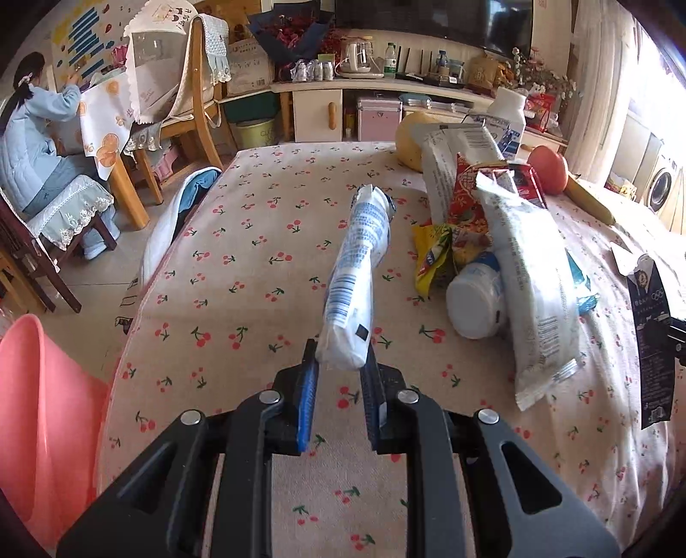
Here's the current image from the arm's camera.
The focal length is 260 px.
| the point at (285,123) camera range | 116.4 cm |
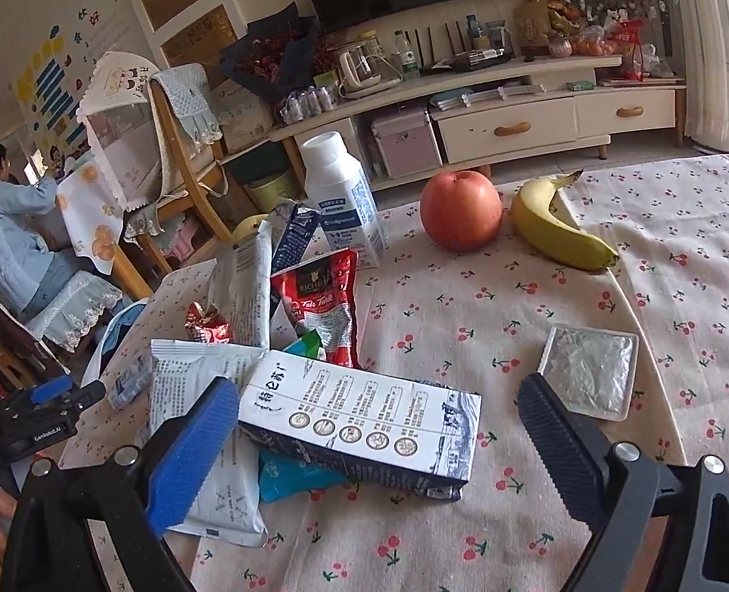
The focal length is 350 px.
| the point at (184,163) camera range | 116.7 cm |
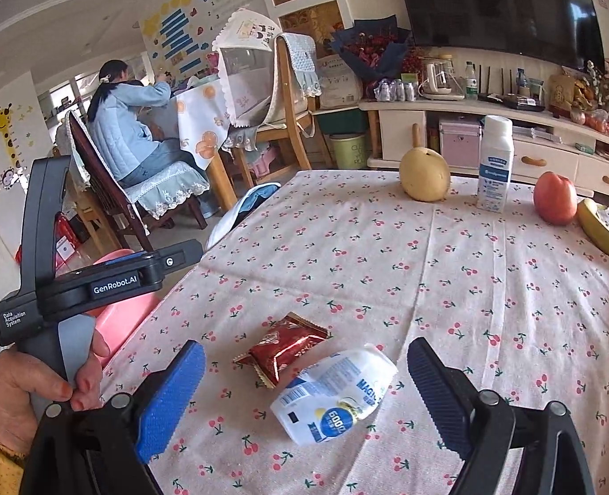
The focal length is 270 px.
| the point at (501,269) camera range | 24.2 cm |
